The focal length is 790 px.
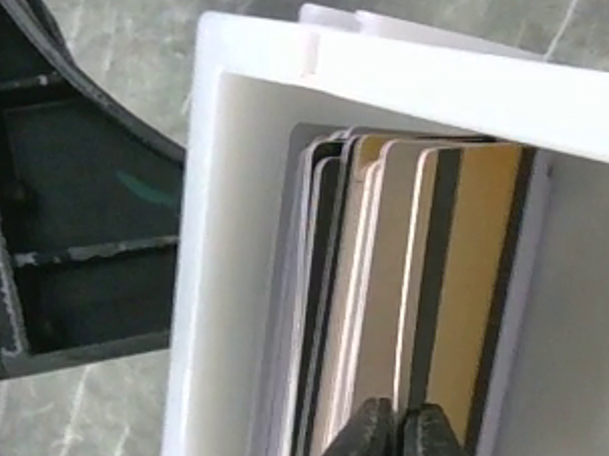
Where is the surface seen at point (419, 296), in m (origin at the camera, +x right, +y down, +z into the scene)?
(0.023, 0.013, 0.155)

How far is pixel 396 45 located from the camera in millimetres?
125

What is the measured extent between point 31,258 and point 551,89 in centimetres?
12.0

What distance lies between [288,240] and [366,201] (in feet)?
0.09

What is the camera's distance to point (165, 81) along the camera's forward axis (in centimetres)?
33.1

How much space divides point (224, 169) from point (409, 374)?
0.06 metres

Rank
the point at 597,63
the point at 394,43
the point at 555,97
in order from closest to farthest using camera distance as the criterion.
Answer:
the point at 555,97 → the point at 394,43 → the point at 597,63

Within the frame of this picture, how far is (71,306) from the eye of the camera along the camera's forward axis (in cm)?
18.3

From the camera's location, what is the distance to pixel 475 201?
0.16m

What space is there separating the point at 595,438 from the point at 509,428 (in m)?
0.02

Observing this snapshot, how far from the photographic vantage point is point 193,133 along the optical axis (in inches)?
6.66

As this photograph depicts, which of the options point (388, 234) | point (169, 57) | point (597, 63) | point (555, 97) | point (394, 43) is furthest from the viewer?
point (169, 57)

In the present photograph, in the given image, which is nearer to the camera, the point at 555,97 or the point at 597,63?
the point at 555,97

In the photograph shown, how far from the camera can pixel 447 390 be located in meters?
0.16

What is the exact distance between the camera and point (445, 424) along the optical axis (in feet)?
0.40

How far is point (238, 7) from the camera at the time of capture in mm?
289

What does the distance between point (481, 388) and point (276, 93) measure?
0.253 feet

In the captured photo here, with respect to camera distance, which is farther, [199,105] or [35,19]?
[35,19]

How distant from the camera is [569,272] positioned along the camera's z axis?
168 millimetres

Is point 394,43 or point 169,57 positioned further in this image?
point 169,57

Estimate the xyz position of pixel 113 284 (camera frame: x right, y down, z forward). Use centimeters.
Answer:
(-4.2, 1.3, 18.6)

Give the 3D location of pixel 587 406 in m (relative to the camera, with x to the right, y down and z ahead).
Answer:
(0.063, 0.039, 0.166)

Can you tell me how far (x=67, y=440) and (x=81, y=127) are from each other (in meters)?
0.28
